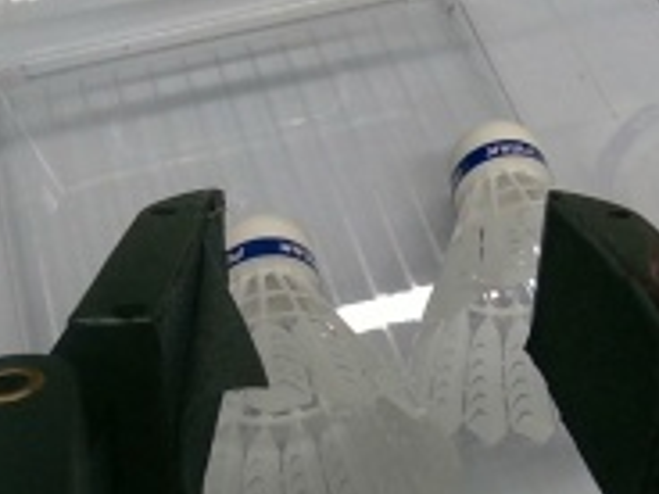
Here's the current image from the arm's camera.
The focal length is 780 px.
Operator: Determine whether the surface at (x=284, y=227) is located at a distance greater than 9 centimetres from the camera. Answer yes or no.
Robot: yes
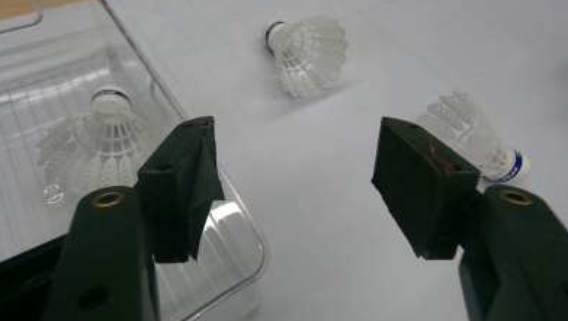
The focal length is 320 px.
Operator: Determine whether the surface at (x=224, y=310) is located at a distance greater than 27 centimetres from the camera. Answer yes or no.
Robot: no
